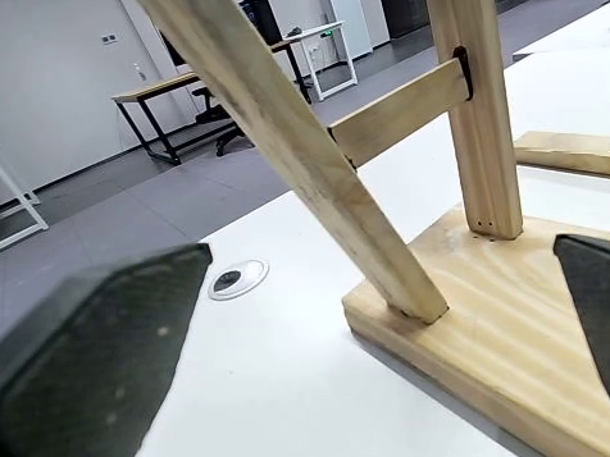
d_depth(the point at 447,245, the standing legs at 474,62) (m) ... 0.063
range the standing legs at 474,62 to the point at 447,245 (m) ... 0.128
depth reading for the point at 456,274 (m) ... 0.254
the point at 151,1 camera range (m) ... 0.152
